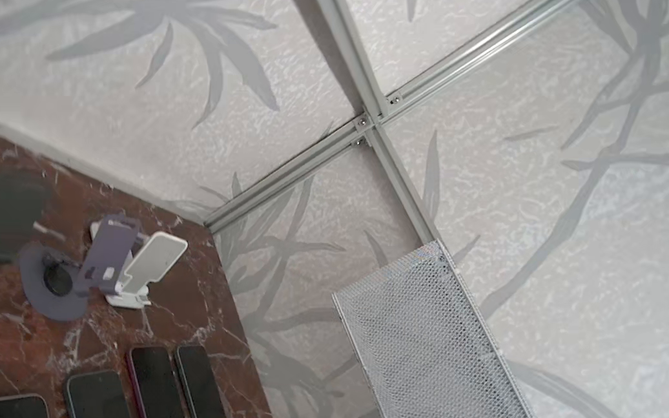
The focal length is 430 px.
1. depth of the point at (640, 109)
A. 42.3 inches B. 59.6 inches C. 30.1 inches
C.
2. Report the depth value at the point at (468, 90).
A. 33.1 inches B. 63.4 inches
A.
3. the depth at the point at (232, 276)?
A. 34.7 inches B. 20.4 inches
A.
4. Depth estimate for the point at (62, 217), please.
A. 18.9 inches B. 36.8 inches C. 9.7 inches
A.
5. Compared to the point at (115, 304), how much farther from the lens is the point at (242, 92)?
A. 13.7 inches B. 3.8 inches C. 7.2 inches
C.
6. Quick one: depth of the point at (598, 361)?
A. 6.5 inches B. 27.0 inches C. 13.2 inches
B.
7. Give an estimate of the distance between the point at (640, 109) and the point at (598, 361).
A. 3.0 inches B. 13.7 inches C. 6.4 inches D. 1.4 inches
B.
